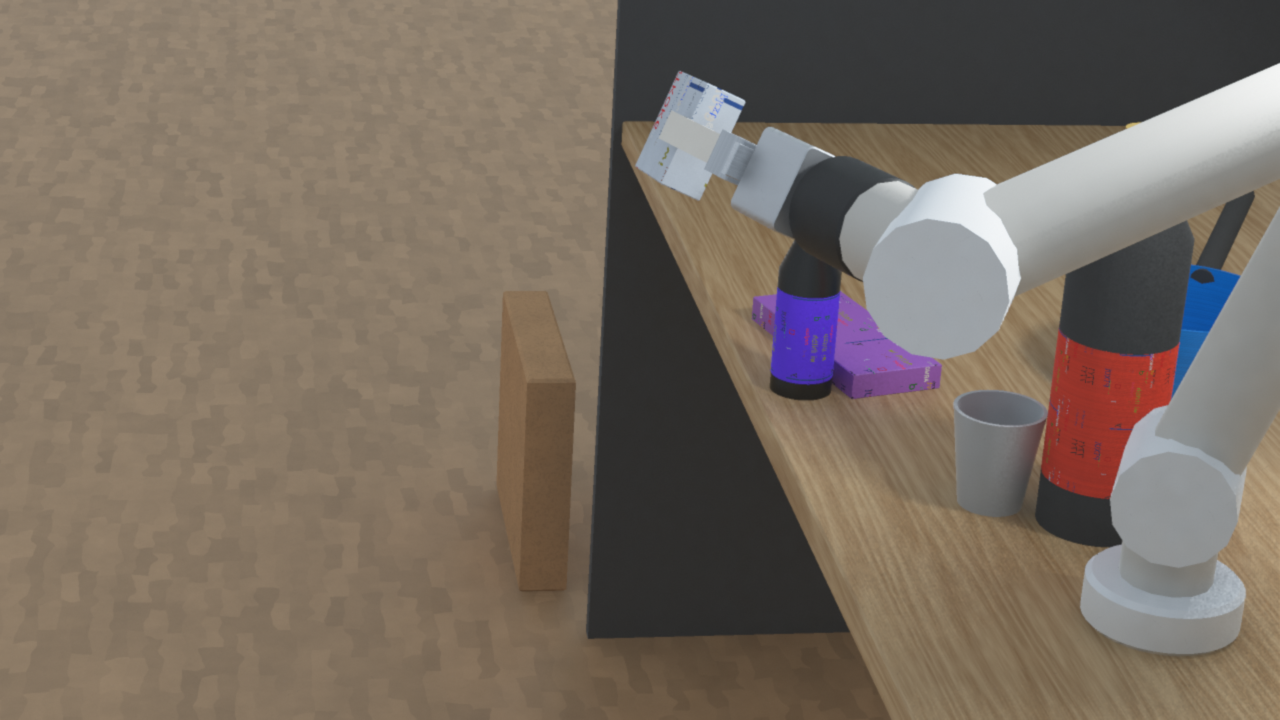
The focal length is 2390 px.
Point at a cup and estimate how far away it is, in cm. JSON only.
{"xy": [995, 449], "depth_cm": 179.0}
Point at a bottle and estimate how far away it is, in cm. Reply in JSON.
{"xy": [804, 326], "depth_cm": 198.5}
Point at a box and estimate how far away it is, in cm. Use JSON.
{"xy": [696, 109], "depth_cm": 161.9}
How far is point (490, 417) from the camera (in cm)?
362.1
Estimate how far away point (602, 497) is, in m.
2.926
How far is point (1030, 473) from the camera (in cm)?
181.9
